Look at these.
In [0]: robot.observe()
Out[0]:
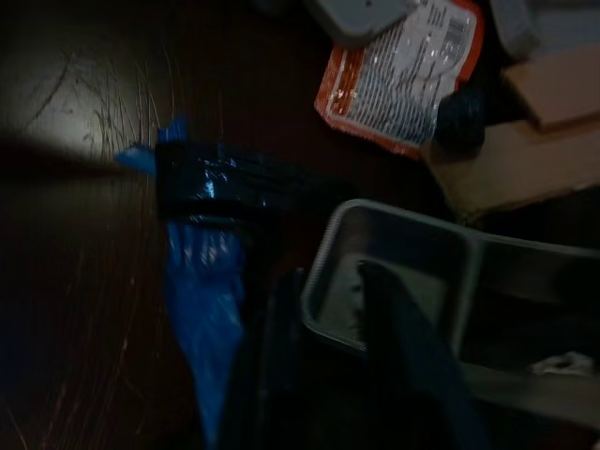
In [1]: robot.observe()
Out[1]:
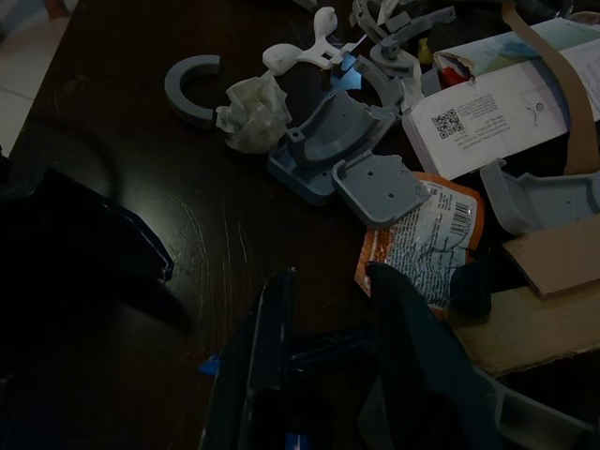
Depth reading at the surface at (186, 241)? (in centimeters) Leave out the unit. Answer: 20.0
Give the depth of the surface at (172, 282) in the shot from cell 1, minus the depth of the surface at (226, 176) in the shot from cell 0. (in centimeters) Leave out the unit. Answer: 6.4
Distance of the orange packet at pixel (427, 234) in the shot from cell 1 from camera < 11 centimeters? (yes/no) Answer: No
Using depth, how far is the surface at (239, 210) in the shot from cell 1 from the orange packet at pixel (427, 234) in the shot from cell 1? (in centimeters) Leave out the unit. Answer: 10.6
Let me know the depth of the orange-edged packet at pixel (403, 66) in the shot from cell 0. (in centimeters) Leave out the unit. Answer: 17.4
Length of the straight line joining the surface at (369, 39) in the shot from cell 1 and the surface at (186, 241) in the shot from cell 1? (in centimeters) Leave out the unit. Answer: 25.4
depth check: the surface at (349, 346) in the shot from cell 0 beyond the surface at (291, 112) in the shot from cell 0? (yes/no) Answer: No
